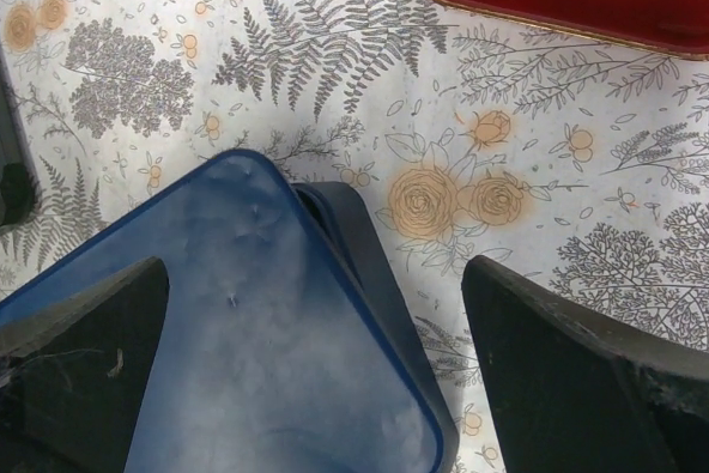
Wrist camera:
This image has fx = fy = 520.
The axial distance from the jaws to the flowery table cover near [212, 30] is 234 millimeters.
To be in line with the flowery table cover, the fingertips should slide 71 millimeters left.
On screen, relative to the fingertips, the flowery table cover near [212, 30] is higher.
